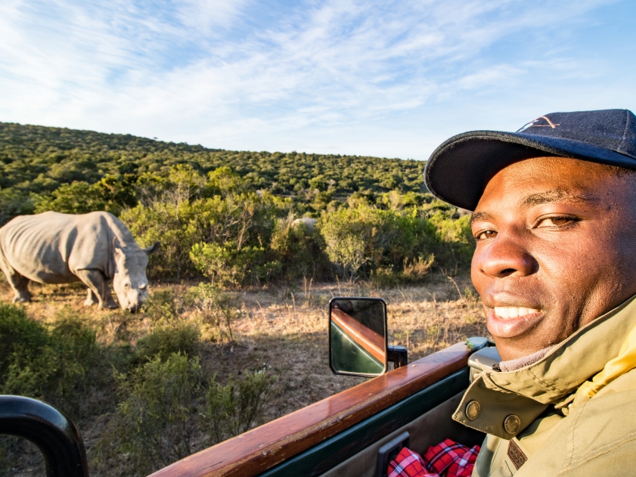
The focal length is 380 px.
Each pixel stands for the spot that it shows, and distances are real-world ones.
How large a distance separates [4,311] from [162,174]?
22003mm

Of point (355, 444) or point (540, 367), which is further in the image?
point (355, 444)

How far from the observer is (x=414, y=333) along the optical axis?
234 inches

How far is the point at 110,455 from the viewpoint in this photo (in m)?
3.35

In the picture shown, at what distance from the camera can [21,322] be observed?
15.4 ft

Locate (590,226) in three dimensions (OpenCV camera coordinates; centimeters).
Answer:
(71, -3, 95)

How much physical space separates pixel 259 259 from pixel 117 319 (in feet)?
11.6

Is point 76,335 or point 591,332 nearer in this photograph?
point 591,332

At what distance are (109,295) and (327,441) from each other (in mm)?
7548

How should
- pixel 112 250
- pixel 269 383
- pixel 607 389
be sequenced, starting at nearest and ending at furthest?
pixel 607 389, pixel 269 383, pixel 112 250

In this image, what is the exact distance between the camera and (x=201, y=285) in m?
6.76

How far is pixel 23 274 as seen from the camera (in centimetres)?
809

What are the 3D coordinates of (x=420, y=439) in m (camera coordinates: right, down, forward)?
(0.47, 0.93, 1.73)

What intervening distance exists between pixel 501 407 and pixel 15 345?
16.5 feet

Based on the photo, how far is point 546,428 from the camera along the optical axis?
112 cm

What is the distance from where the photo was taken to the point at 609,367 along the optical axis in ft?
2.77

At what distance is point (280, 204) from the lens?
1415 cm

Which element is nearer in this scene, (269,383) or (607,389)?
(607,389)

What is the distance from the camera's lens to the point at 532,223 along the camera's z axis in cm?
109

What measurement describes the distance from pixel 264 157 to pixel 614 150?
191 feet

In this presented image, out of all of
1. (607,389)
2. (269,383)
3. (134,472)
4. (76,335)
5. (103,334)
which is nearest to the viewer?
(607,389)

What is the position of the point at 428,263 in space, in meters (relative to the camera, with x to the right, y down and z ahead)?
(2.79, 0.63, 9.45)

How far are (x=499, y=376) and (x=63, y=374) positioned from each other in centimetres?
473
